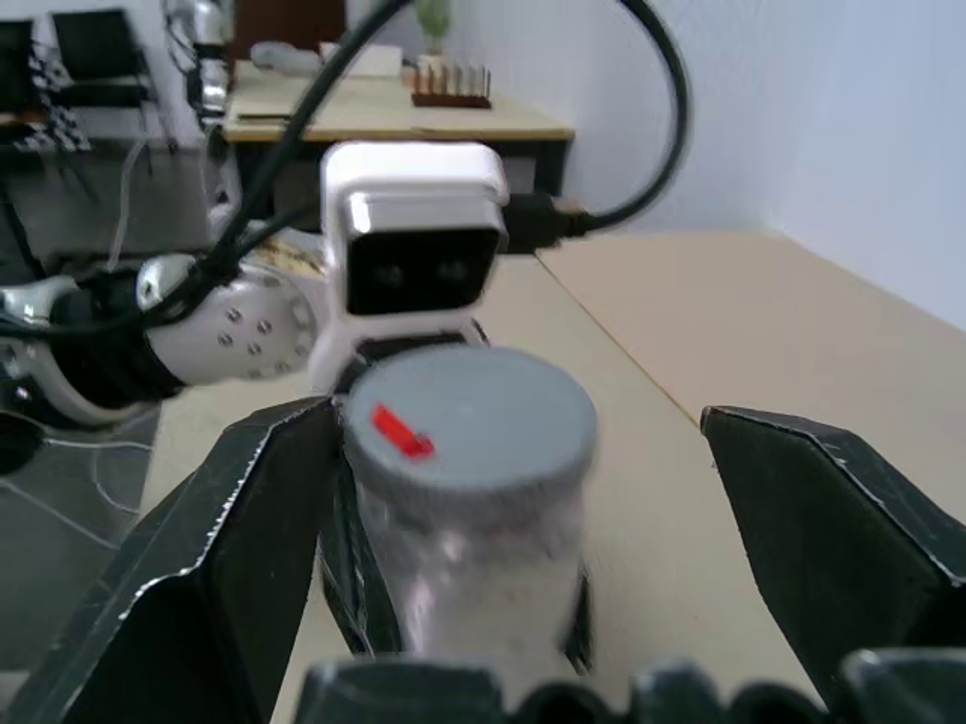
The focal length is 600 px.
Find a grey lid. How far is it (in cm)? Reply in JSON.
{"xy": [507, 421], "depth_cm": 10.3}
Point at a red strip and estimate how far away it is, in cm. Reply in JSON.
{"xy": [414, 445], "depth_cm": 9.7}
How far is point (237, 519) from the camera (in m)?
0.063
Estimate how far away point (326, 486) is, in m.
0.096
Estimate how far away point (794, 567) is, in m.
0.078
